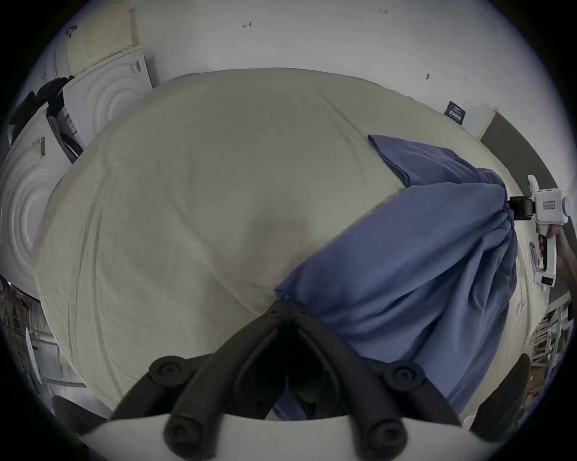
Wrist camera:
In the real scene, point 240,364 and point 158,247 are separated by 126 millimetres, point to point.
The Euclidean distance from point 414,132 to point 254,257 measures 410 millimetres.
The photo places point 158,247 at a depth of 122 millimetres.
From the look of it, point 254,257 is 123 millimetres from the camera.
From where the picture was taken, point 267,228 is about 134 millimetres away.
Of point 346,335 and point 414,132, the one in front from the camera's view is point 346,335.
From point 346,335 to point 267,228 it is 103 millimetres.
